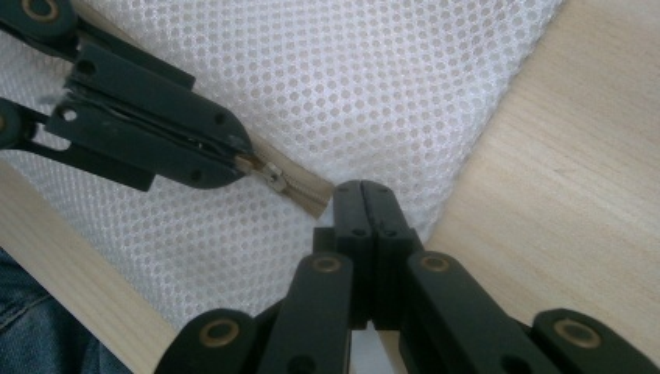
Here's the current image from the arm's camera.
<question>Which is the more distant of point (35, 102) and point (511, 24)? Answer in a sentence.</question>
<answer>Point (35, 102) is the farther one.</answer>
<question>Could you tell me how far apart the beige zipper tape located at (307, 194) and point (511, 24) really are in centimeters? Tell me briefly.</question>
<answer>Close to 8.3 centimetres.</answer>
<question>So how far is point (35, 102) from point (242, 156) in centimeters? Tell me briefly.</question>
<answer>Best guess: 10.3 centimetres.</answer>
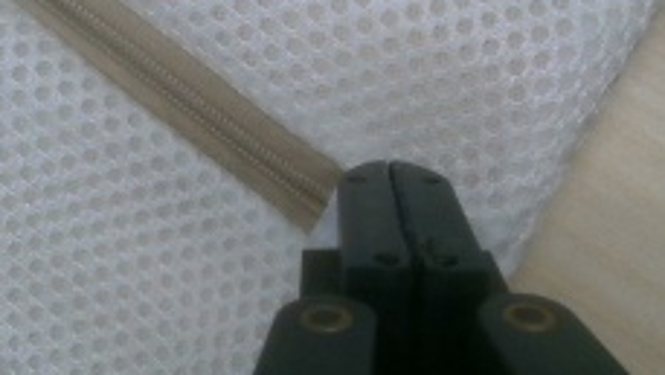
<question>Which is the more distant of the zip located at (79, 30) and point (332, 324)? Answer in a sentence.</question>
<answer>The zip located at (79, 30) is the farther one.</answer>
<question>Could you tell me how far apart point (100, 359) and the zip located at (79, 30) really are in centimeters? Tell me briefly.</question>
<answer>Close to 6.2 centimetres.</answer>
<question>So how far is point (535, 335) from point (515, 15) in centimeters? Tell me briefly.</question>
<answer>Best guess: 6.4 centimetres.</answer>
